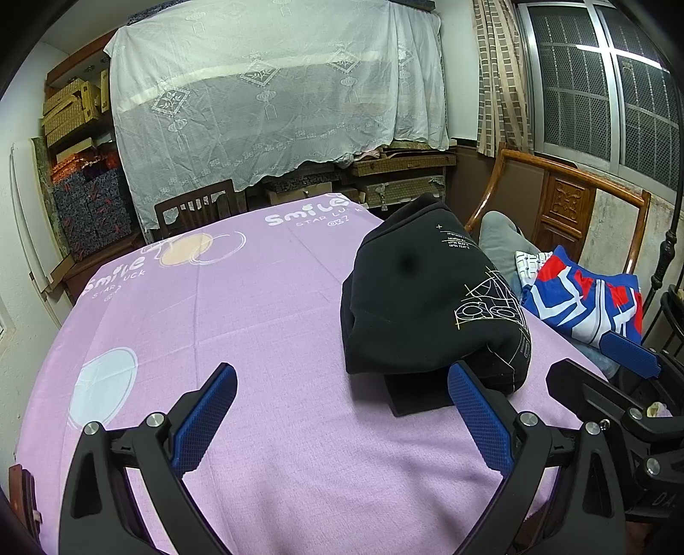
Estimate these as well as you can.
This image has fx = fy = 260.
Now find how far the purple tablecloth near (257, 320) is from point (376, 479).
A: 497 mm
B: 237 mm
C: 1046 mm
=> B
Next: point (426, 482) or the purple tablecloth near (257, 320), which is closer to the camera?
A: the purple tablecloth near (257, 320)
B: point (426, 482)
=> B
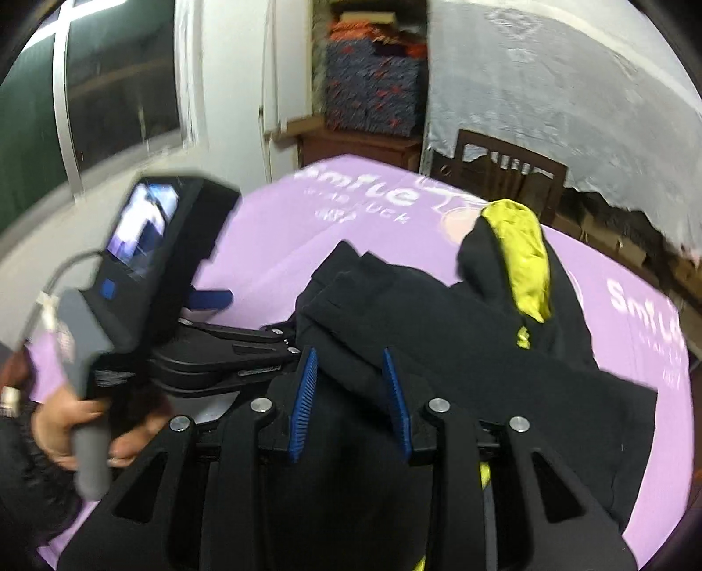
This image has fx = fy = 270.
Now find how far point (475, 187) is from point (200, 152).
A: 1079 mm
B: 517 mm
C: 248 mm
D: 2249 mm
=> A
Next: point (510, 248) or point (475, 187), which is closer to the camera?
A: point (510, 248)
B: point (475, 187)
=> A
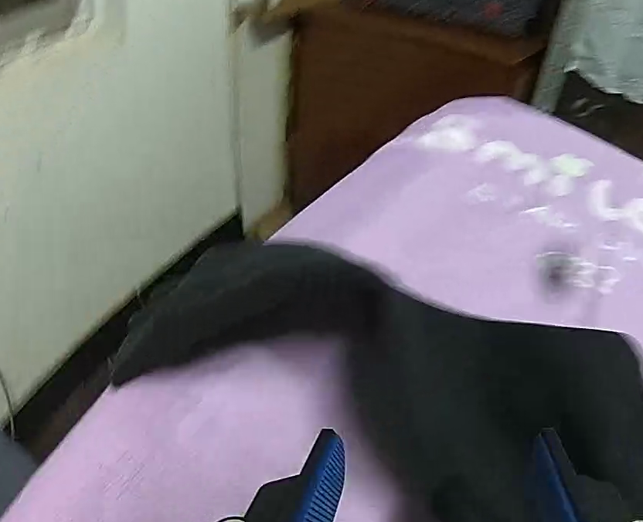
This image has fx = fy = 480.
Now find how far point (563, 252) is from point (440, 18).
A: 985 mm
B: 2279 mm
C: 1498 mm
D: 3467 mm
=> A
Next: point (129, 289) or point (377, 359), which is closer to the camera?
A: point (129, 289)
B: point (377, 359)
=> B
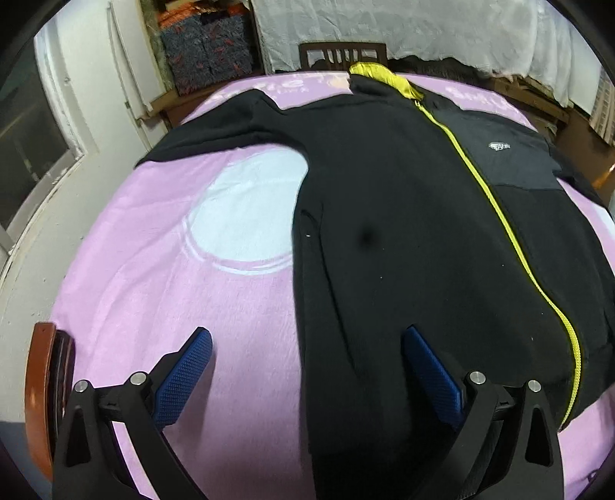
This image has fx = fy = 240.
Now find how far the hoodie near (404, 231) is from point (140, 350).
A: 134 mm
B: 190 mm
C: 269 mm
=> B
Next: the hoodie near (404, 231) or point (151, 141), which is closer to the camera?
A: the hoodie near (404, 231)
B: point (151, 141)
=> A
